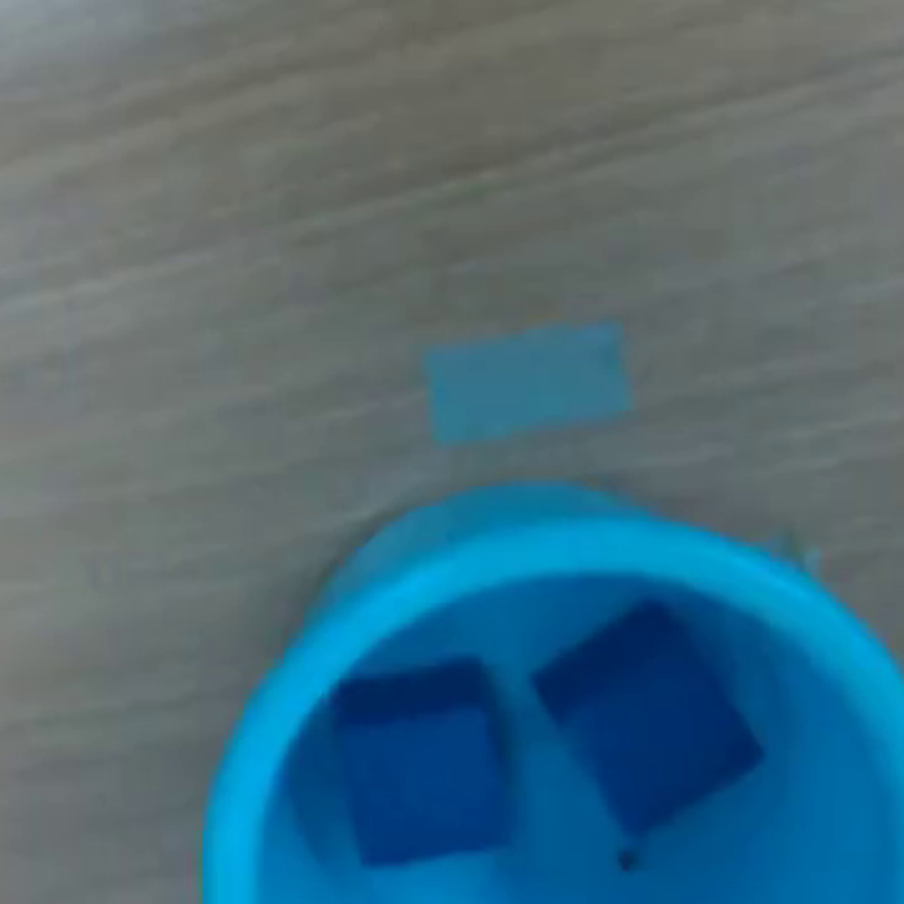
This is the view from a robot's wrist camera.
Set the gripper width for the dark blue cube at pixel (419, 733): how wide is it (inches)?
1.0 inches

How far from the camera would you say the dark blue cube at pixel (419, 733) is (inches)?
9.7 inches

